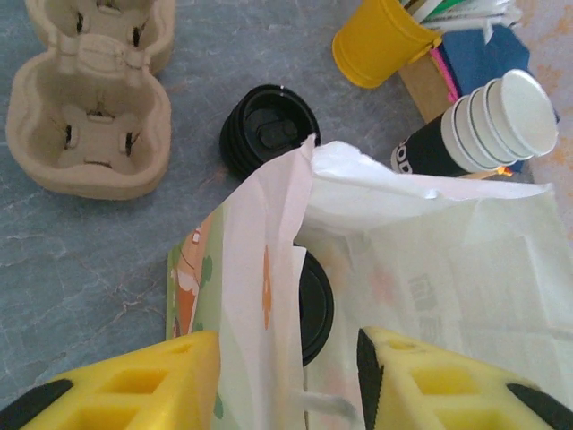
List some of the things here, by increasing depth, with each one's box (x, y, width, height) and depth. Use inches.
black plastic cup lid: [299, 252, 35, 114]; 9.6 in
cardboard cup carrier: [6, 0, 169, 200]; 11.4 in
cardboard cup carrier: [390, 70, 168, 106]; 12.7 in
paper cup: [486, 70, 72, 87]; 13.1 in
paper cup: [469, 80, 62, 86]; 13.5 in
paper cup: [455, 96, 45, 75]; 14.1 in
yellow bucket: [332, 0, 109, 89]; 16.0 in
blue paper: [442, 26, 88, 69]; 19.2 in

